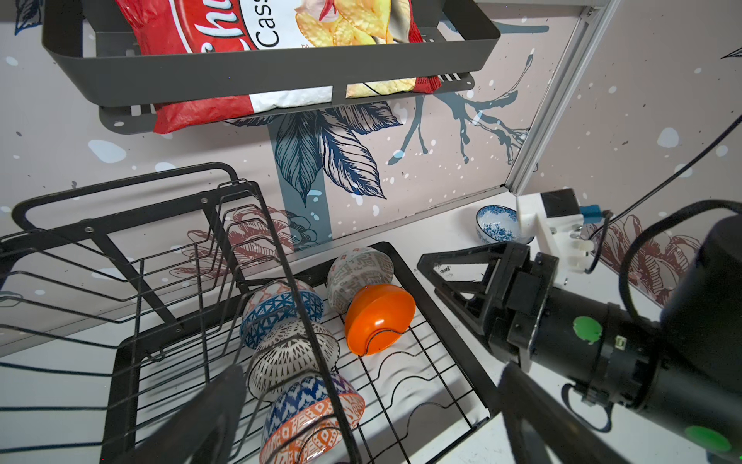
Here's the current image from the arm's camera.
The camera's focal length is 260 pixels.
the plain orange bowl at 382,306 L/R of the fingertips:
right
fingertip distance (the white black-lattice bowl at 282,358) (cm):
25
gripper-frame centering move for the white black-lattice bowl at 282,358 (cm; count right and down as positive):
-10, 18
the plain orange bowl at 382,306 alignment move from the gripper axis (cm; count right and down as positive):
2, 18
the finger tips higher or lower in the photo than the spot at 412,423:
higher
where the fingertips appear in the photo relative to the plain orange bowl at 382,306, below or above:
below
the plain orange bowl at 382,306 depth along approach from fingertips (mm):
229
